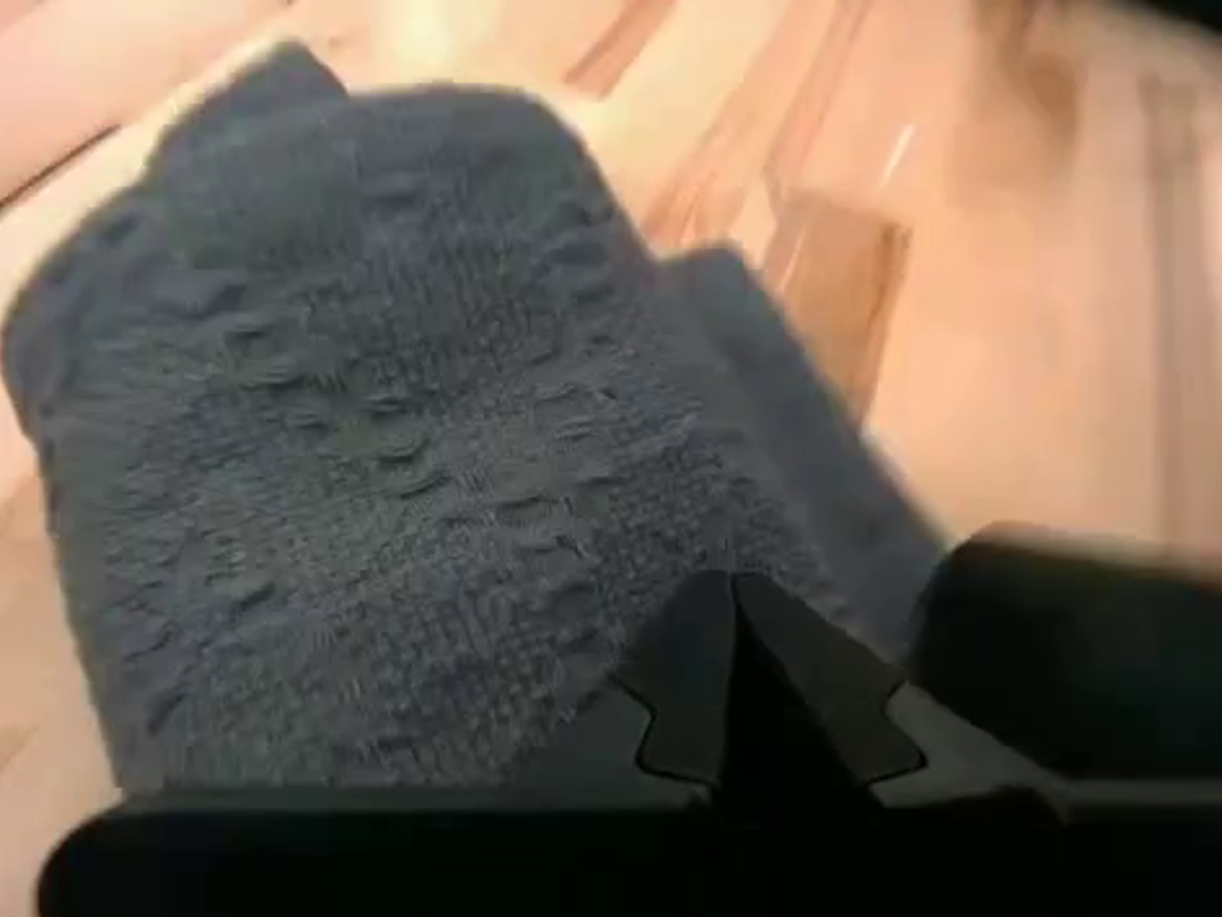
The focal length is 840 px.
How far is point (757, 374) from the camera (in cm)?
15.6
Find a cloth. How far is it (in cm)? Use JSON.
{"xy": [410, 423], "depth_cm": 12.8}
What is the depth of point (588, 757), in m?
0.06
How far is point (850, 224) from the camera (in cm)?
21.6
